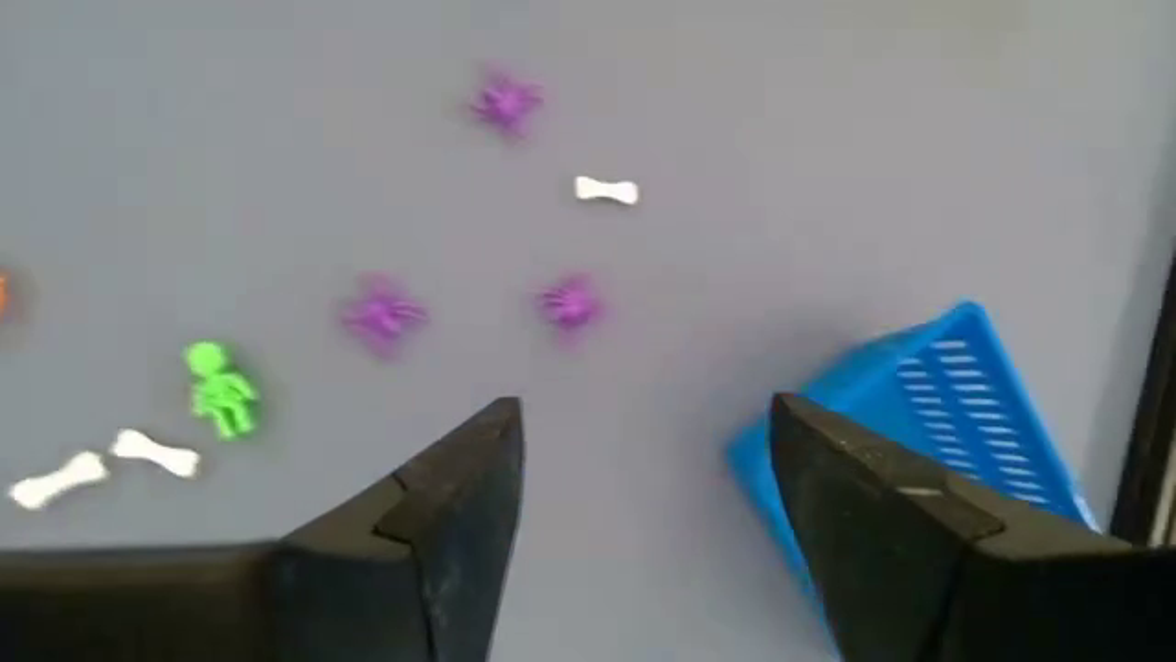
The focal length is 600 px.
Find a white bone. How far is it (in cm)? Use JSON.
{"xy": [603, 190], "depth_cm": 24.6}
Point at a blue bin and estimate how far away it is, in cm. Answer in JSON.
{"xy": [928, 414], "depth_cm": 27.3}
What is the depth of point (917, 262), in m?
0.287
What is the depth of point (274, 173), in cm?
22.0
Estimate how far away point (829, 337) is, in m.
0.275
